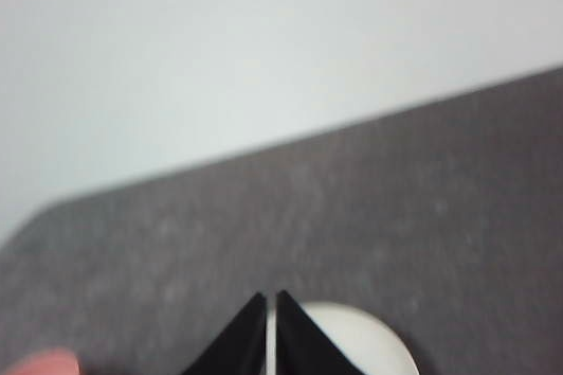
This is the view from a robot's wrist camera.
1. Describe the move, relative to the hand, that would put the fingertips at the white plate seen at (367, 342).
The move is 8.1cm to the right, 18.4cm down and 21.7cm forward.
